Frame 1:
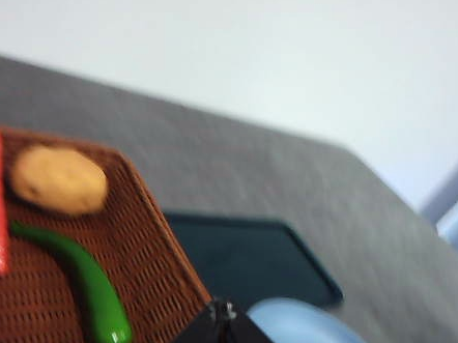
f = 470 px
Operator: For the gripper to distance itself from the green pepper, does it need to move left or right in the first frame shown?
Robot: Right
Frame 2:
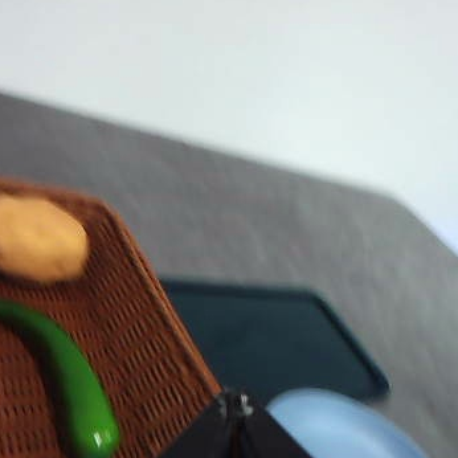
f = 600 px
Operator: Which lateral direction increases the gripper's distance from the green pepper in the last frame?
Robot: Right
